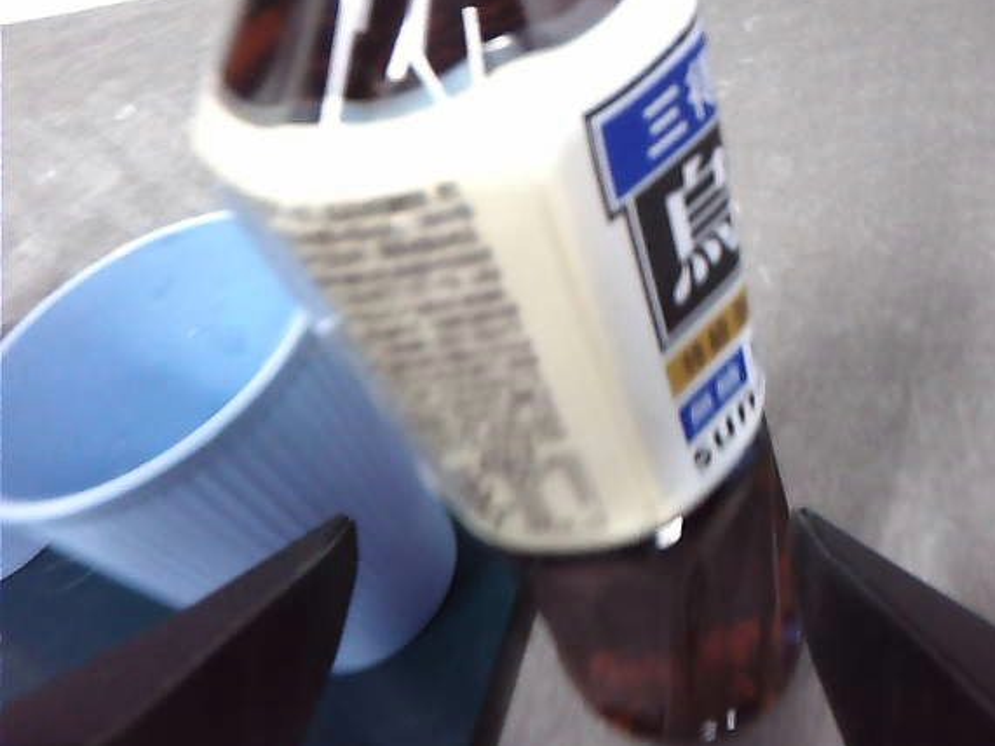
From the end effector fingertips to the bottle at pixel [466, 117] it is 7.2 cm.
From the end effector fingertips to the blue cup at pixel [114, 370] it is 14.0 cm.
